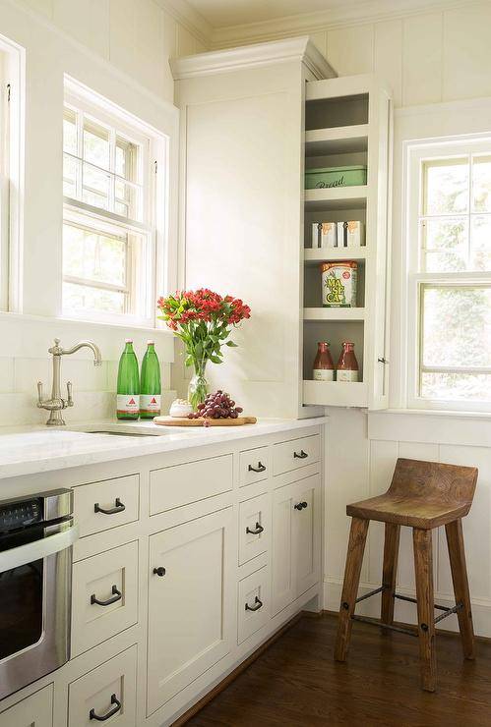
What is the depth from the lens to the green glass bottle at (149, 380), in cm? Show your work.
Edges: (150, 341), (150, 419)
Physical size parallel to the image plane: about 32.7 cm
Apparent size = 419 - 341 = 78 px
Focal length: about 720 px
Distance = focal length * physical size / apparent size = 720 * 32.7 / 78 = 301.8 cm
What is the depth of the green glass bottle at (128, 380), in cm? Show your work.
Edges: (128, 340), (127, 420)
Physical size parallel to the image plane: about 32.3 cm
Apparent size = sqrt((128 - 127)^2 + (420 - 340)^2) = 80 px
Distance = focal length * physical size / apparent size = 720 * 32.3 / 80 = 290.7 cm
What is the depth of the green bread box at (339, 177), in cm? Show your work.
Edges: (304, 180), (366, 175)
Physical size parallel to the image plane: about 28.1 cm
Apparent size = sqrt((366 - 304)^2 + (180 - 175)^2) = 62 px
Distance = focal length * physical size / apparent size = 720 * 28.1 / 62 = 326.3 cm
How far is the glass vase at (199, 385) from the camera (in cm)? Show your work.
Edges: (196, 361), (196, 410)
Physical size parallel to the image plane: about 20.8 cm
Apparent size = 410 - 361 = 49 px
Distance = focal length * physical size / apparent size = 720 * 20.8 / 49 = 305.6 cm
